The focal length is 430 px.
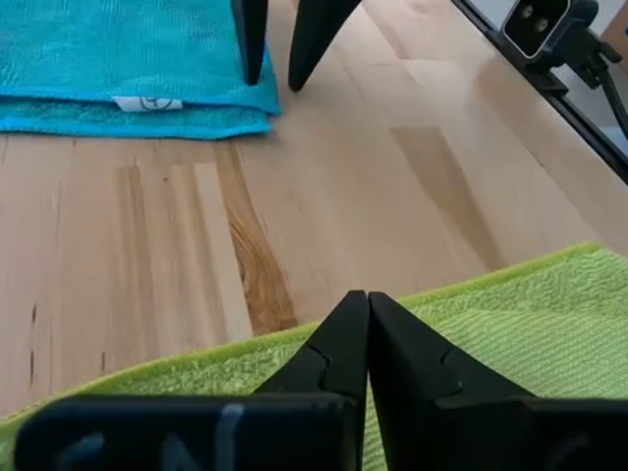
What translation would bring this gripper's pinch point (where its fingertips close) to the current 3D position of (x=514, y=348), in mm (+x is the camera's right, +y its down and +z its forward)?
(54, 19, 33)

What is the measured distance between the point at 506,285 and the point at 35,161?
195mm

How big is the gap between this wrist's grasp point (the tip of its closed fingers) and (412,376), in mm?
43

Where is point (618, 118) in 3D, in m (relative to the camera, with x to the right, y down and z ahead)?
(0.192, -0.074, 0.255)

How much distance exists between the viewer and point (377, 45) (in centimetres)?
28.8

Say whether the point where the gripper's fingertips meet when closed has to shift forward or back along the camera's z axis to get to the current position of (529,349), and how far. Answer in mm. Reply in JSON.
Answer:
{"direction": "forward", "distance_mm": 33}

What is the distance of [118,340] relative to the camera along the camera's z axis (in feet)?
0.442

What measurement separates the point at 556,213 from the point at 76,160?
225mm

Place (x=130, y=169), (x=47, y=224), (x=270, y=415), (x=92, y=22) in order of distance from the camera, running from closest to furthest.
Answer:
(x=270, y=415) < (x=47, y=224) < (x=130, y=169) < (x=92, y=22)

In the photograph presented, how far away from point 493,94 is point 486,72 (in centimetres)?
2.8

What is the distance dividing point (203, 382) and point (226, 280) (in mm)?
39

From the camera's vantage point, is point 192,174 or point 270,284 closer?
point 270,284

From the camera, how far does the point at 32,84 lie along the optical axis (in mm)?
196

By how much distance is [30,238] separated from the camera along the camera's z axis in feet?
0.497

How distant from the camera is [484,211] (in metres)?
0.201

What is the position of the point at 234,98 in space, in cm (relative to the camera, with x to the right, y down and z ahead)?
(-3.9, -6.9, 21.5)

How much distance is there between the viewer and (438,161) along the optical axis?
219 millimetres

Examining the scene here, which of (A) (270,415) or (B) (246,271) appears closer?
(A) (270,415)

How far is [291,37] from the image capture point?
27.2cm

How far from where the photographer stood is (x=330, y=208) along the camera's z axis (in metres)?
0.185

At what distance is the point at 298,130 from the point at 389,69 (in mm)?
95

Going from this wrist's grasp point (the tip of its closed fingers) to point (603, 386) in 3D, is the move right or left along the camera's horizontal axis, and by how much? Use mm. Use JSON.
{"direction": "right", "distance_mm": 80}

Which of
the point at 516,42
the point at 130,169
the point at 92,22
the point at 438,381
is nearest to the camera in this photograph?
the point at 438,381

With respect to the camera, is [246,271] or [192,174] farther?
[192,174]

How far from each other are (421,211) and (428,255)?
2.5 cm

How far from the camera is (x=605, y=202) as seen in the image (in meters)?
0.223

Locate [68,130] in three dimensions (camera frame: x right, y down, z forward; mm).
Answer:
(-104, -45, 185)
